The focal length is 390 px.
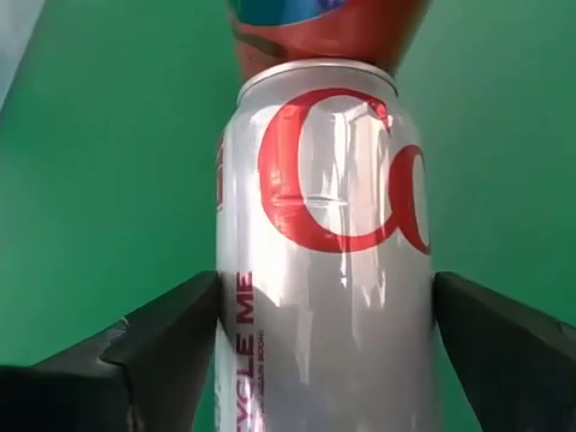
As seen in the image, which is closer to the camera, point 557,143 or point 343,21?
point 343,21

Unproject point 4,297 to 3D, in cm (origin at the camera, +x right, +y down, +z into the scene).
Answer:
(-10.3, 3.0, 14.1)

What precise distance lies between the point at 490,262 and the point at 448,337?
0.196 ft

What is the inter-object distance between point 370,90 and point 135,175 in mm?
95

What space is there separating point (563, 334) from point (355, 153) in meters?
0.054

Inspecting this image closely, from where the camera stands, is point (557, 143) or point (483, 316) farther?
point (557, 143)

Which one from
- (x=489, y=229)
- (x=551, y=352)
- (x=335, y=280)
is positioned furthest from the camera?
(x=489, y=229)

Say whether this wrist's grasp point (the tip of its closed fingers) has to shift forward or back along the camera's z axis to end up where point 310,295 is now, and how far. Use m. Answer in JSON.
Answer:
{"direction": "back", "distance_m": 0.023}

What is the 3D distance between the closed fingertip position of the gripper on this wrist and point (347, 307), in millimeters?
24

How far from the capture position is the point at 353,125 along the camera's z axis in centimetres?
9.2

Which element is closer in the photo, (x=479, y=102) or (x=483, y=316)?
(x=483, y=316)

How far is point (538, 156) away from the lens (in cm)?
14.8

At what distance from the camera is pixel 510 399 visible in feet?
0.241

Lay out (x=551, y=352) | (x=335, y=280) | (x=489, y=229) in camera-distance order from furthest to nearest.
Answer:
1. (x=489, y=229)
2. (x=335, y=280)
3. (x=551, y=352)

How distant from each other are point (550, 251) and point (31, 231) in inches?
7.63

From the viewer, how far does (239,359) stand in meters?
0.090

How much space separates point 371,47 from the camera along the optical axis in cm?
9.6

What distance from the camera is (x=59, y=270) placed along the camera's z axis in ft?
0.468

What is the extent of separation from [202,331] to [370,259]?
0.137 feet

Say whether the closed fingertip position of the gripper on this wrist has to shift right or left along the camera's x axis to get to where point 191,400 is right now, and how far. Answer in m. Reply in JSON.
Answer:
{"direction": "left", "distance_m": 0.032}

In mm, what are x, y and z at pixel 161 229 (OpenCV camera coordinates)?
(-47, 5, 145)

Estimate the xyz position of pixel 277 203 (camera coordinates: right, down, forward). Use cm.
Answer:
(-0.2, -0.3, 9.0)

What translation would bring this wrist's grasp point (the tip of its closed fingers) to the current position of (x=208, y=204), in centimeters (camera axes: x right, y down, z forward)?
(-4.1, -2.4, 3.7)

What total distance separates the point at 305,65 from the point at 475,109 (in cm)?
8.8

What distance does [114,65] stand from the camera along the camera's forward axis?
15.5cm

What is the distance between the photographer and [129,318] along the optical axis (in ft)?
0.246

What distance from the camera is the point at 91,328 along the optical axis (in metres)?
0.140
